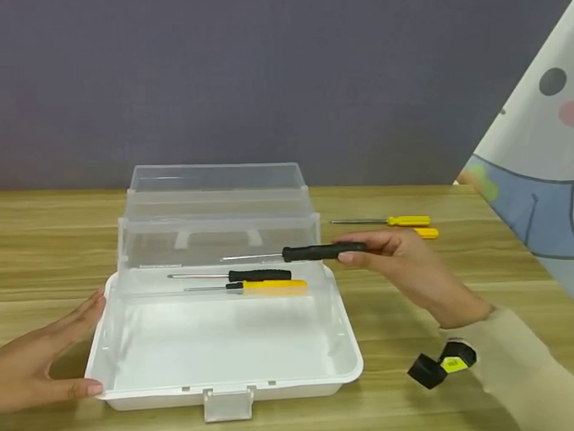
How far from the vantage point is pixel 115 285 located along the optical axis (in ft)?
1.294

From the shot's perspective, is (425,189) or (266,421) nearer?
(266,421)

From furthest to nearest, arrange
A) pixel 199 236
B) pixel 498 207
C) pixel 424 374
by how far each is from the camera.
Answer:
pixel 498 207, pixel 199 236, pixel 424 374

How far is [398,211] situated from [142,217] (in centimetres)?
43.0

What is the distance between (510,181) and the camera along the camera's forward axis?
685mm

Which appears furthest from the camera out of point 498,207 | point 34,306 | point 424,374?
point 498,207

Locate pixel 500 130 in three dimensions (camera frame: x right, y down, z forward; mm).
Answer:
(348, -156, 662)

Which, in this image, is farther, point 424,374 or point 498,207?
point 498,207

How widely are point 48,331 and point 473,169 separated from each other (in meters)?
0.719

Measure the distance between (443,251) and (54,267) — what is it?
1.892ft

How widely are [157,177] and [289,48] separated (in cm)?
25.3

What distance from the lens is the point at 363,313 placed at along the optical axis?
53.5 cm

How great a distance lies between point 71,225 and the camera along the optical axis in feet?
1.855

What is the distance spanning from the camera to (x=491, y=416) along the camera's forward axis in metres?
0.452

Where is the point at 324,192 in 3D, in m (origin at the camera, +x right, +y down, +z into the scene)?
(0.065, -0.047, 0.687)

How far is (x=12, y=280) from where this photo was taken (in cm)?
47.7

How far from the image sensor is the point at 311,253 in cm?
40.7

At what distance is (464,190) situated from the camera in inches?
29.62

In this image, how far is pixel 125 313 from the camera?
1.536 feet

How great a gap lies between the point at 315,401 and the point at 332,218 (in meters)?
0.309

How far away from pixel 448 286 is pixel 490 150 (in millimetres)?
417

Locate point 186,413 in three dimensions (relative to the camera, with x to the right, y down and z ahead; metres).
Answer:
(-0.105, 0.226, 0.399)
